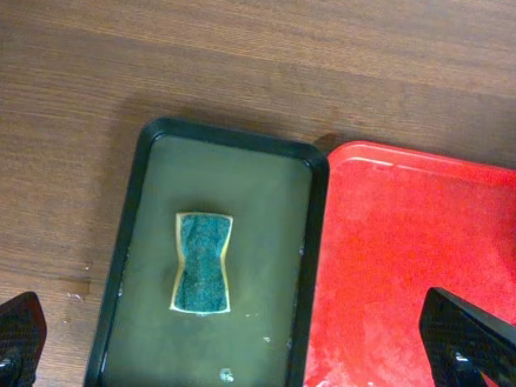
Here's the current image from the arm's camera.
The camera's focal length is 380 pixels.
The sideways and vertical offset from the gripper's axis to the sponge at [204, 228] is 0.03 metres to the left and 0.13 metres down.
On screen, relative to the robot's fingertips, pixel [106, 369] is lower.
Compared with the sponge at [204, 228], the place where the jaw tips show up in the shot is lower.
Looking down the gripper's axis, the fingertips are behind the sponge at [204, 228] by 0.23 metres.
